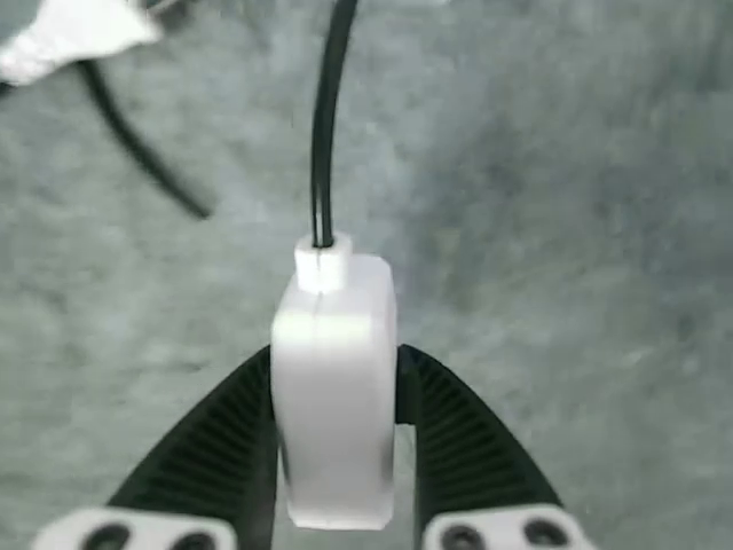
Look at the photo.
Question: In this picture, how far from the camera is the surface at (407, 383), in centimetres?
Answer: 11.4 centimetres

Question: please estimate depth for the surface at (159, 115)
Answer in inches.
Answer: 6.0 inches

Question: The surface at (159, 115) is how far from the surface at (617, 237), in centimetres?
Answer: 14.9 centimetres

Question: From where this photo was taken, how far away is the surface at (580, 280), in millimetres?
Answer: 176 millimetres

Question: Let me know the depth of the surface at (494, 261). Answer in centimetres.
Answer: 17.3 centimetres

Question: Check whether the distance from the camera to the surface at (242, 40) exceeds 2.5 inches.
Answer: Yes

